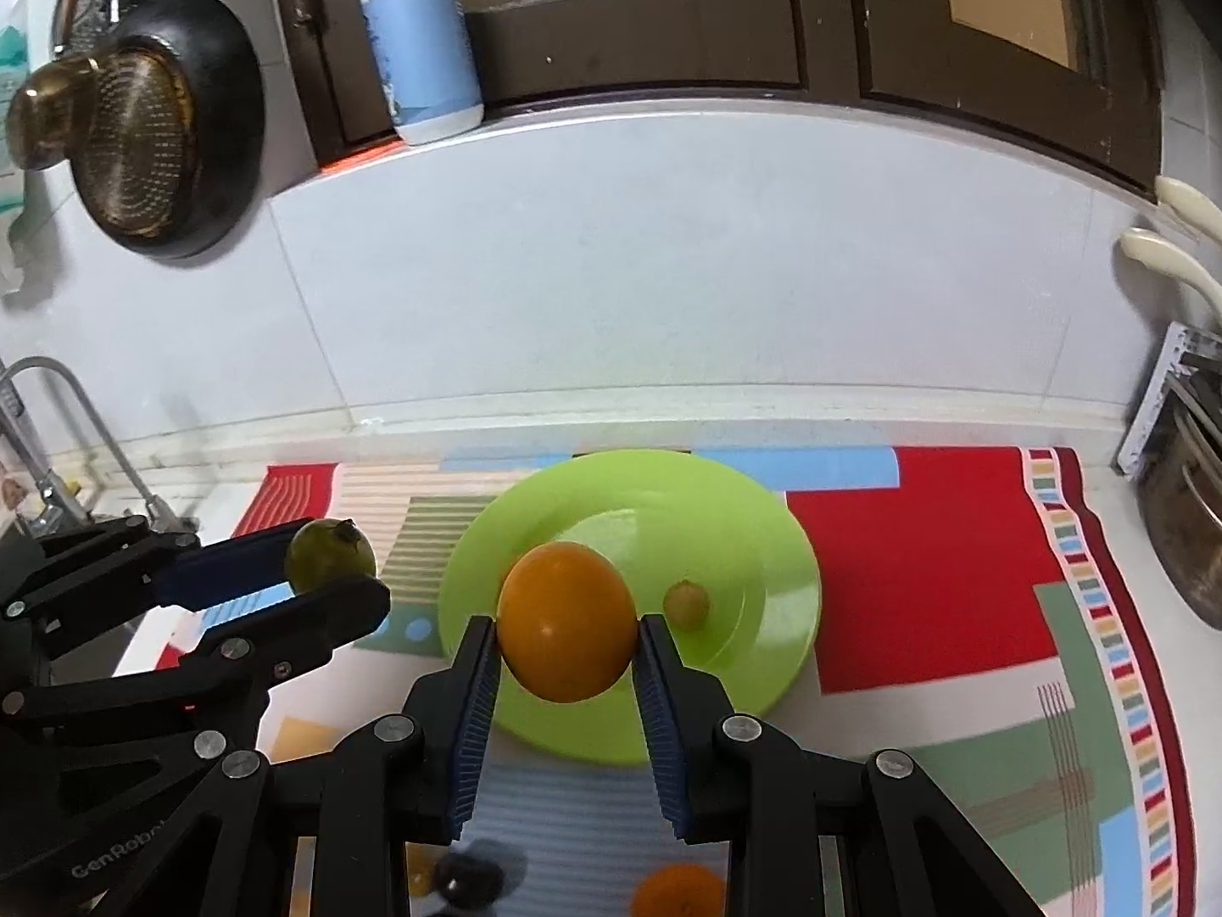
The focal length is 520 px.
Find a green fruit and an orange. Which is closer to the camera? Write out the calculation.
Green fruit: pixel (329, 550), depth ≈ 13.4 cm
Orange: pixel (565, 608), depth ≈ 10.5 cm
Compare the depths: 10.5 < 13.4
Closer to the camera: orange
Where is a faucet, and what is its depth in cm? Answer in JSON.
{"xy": [164, 520], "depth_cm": 40.0}
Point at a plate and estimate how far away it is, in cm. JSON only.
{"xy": [664, 516], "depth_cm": 33.3}
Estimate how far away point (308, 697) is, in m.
0.274
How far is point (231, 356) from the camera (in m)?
0.377
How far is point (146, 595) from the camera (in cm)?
11.4
